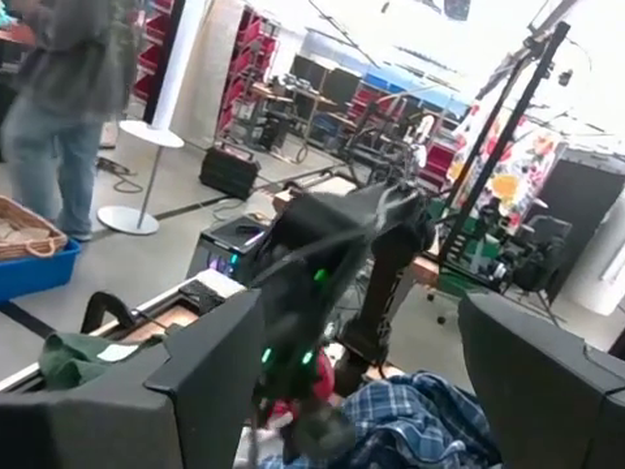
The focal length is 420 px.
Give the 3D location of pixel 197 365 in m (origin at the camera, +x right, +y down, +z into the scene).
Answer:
(-0.018, 0.021, 0.067)

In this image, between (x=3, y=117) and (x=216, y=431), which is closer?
(x=216, y=431)

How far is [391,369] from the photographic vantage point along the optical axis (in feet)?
2.876

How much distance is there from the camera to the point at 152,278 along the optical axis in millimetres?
2463

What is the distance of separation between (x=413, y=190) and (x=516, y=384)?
17.50 inches

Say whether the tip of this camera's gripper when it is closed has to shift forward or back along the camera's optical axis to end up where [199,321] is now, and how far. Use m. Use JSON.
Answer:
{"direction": "back", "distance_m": 0.024}

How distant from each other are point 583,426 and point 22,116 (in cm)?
241.8

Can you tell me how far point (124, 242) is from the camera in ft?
8.827

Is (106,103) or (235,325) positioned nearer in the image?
(235,325)

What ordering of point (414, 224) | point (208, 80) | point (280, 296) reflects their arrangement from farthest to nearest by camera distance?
point (208, 80)
point (414, 224)
point (280, 296)

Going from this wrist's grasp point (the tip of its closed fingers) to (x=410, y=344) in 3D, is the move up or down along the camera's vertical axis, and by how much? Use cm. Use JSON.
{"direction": "down", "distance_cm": 70.6}

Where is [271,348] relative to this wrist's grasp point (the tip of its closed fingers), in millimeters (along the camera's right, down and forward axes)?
(-45, 67, 215)

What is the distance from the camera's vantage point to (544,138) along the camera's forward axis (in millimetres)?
3575

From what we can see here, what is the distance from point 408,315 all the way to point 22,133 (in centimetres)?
258.0

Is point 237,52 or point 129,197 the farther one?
point 237,52

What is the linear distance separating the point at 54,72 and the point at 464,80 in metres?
4.399

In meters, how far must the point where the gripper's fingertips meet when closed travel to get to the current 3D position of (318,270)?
0.226

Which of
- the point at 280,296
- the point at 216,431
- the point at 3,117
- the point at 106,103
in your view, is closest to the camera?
the point at 216,431

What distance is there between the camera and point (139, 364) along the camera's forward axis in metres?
0.068

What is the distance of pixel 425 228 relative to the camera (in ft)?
1.793

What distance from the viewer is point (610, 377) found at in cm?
6.1

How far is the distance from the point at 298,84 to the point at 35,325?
431.8 cm

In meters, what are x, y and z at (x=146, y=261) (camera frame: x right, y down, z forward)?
(-1.008, 0.163, 2.599)

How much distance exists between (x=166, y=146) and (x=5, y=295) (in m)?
1.240

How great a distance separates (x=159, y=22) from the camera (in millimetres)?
4492

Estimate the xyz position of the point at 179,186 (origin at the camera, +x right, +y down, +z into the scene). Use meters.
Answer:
(-1.221, -0.436, 3.920)

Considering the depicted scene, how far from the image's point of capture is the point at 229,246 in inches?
78.11
